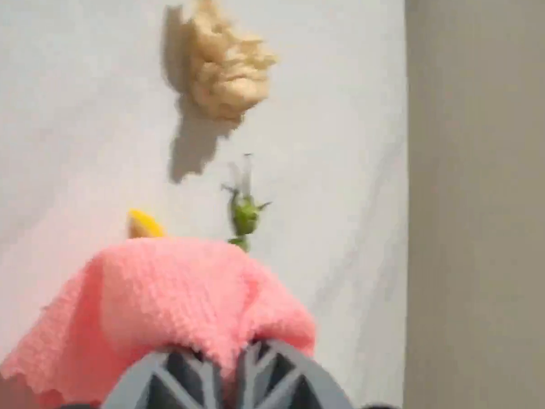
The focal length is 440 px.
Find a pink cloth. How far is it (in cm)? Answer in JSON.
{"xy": [151, 294], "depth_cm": 10.6}
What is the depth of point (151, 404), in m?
0.087
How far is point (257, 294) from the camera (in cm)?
11.8
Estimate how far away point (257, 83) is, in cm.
20.9
